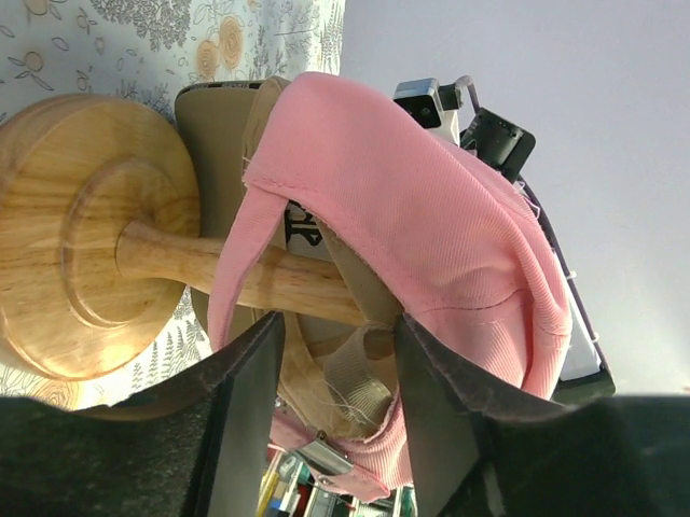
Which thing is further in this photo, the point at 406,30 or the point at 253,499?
the point at 406,30

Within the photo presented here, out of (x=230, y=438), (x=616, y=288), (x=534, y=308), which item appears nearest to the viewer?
(x=230, y=438)

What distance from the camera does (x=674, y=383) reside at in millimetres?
871

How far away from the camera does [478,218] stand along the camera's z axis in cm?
15.3

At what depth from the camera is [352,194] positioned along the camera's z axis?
0.527 feet

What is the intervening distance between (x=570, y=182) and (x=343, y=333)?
0.69 metres

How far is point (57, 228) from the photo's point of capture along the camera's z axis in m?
0.18

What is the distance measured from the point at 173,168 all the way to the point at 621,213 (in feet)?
2.56

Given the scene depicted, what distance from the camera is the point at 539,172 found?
75.2cm

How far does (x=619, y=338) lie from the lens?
855mm

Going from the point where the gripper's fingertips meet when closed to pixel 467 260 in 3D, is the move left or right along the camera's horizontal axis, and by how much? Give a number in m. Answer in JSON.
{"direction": "right", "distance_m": 0.048}

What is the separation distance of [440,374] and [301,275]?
0.13 meters

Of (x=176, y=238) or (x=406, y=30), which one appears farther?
(x=406, y=30)

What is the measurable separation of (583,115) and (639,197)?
0.18 m

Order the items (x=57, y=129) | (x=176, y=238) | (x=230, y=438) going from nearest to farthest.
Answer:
(x=230, y=438), (x=57, y=129), (x=176, y=238)

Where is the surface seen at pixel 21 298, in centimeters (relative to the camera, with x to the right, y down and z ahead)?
(-13.8, 1.5, 17.5)

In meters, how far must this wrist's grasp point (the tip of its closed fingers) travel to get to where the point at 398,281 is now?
0.03

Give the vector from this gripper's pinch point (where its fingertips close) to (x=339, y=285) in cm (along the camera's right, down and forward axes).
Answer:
(0.0, -0.8, 5.0)

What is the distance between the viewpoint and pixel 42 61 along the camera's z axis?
0.19 m

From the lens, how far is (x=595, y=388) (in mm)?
508

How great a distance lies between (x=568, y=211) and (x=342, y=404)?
73.8 cm

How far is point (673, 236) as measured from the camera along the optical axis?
0.74m

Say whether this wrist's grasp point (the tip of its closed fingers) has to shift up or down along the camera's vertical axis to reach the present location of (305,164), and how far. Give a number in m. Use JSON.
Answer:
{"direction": "up", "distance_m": 0.057}

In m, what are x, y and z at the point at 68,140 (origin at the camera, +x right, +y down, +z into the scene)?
(-0.126, -0.056, 0.186)

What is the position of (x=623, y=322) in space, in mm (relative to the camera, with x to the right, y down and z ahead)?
(558, 118, 837)

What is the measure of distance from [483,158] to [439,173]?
1.066 feet

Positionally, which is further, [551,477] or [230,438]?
[230,438]
